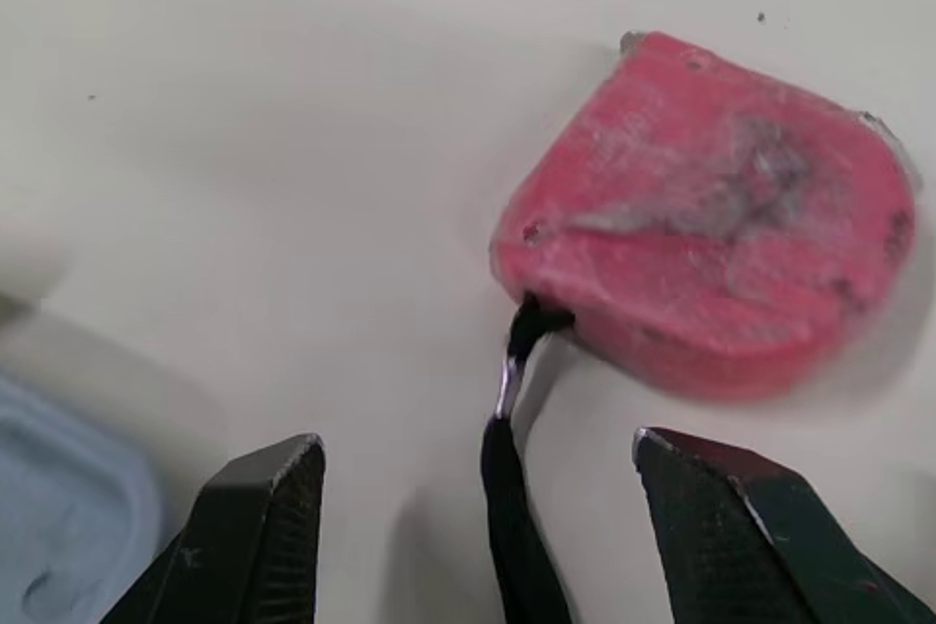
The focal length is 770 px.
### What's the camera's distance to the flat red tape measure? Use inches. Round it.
About 5 inches

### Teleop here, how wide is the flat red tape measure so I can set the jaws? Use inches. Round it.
About 2 inches

